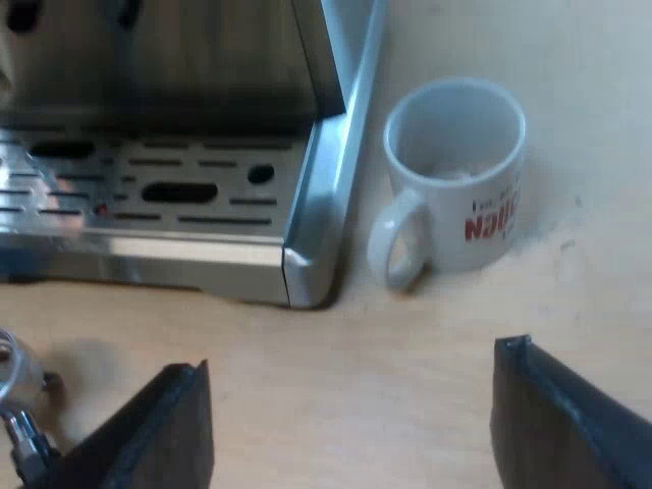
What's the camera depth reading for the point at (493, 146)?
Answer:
Approx. 403 millimetres.
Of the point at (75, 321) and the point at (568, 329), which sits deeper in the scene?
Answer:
The point at (75, 321).
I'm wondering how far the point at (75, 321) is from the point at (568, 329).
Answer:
Approx. 343 millimetres.
